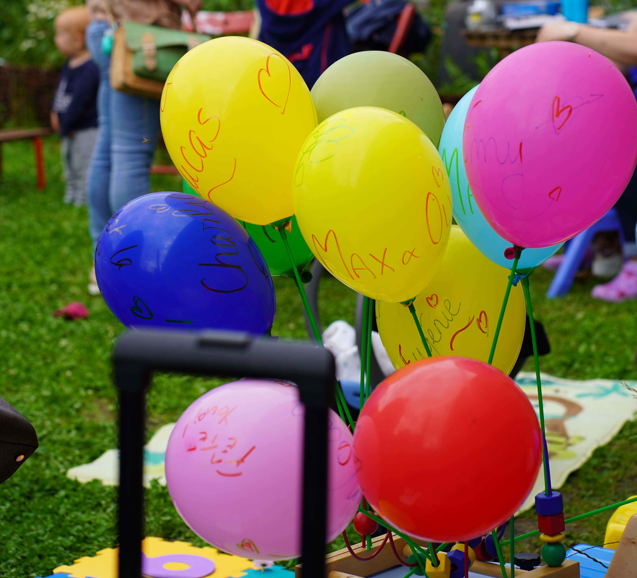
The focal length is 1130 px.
**Question:** What's the z-distance of the red balloon near [444, 446] from the camera?
1. 1.39 m
2. 3.17 m
3. 0.92 m
4. 2.10 m
**Answer:** 1

**Question:** Who's farther from the camera here, the blue balloon near [467, 201] or the pink balloon near [253, 469]?
1. the pink balloon
2. the blue balloon
**Answer:** 2

**Question:** What's the red balloon near [444, 446]'s width?
1. 0.43 m
2. 0.80 m
3. 1.48 m
4. 0.24 m
**Answer:** 4

